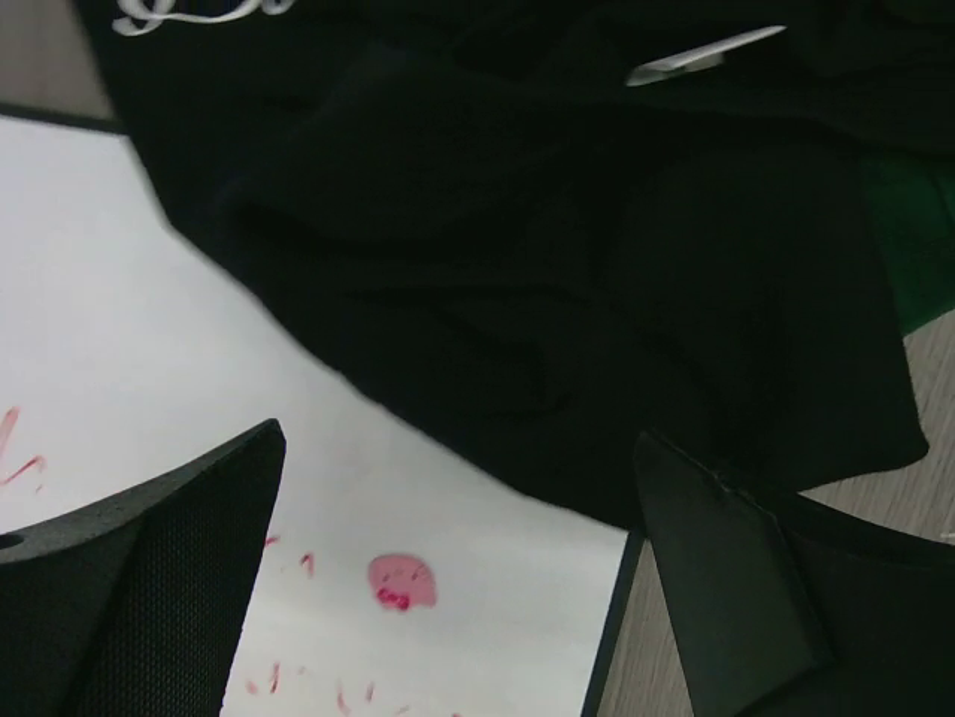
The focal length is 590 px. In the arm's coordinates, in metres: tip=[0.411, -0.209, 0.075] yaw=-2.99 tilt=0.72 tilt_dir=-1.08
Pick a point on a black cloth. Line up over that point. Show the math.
Black cloth: pixel (552, 260)
Where the gripper would land: (509, 386)
Error right in the picture ≈ 0.013 m
Error up in the picture ≈ 0.041 m
Picture right, in the arm's axes = (cos(yaw), sin(yaw)) = (cos(-2.99), sin(-2.99)) = (-0.989, -0.151)
Picture up, in the arm's axes = (-sin(yaw), cos(yaw)) = (0.151, -0.989)
Move = error right × picture right + error up × picture up = 0.013 × (-0.989, -0.151) + 0.041 × (0.151, -0.989) = (-0.007, -0.043) m
New position = tip + move = (0.411, -0.209) + (-0.007, -0.043) = (0.404, -0.252) m
Length of the move = √((-0.007)² + (-0.043)²) = 0.044 m
Already lined up (within 0.02 m)? 0.044 ≥ 0.02, so no
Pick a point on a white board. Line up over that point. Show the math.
White board: pixel (143, 359)
Where the gripper would land: (509, 386)
Error right in the picture ≈ -0.155 m
Error up in the picture ≈ 0.000 m
Picture right, in the arm's axes = (cos(yaw), sin(yaw)) = (cos(-2.99), sin(-2.99)) = (-0.989, -0.151)
Picture up, in the arm's axes = (-sin(yaw), cos(yaw)) = (0.151, -0.989)
Move = error right × picture right + error up × picture up = -0.155 × (-0.989, -0.151) + 0.000 × (0.151, -0.989) = (0.153, 0.023) m
New position = tip + move = (0.411, -0.209) + (0.153, 0.023) = (0.564, -0.186) m
Length of the move = √(0.153² + 0.023²) = 0.155 m
Already lined up (within 0.02 m)? 0.155 ≥ 0.02, so no
